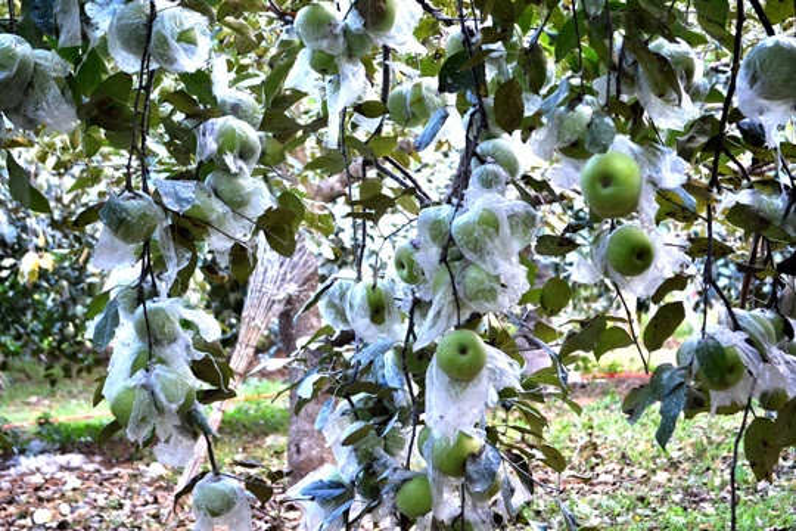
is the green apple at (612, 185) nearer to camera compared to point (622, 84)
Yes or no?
Yes.
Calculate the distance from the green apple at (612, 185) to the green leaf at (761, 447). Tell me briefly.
Just about 43 cm.
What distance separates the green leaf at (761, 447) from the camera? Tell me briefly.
Maybe 160 cm.
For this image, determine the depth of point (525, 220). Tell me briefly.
Depth: 156 cm.
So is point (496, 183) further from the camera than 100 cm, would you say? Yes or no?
Yes.
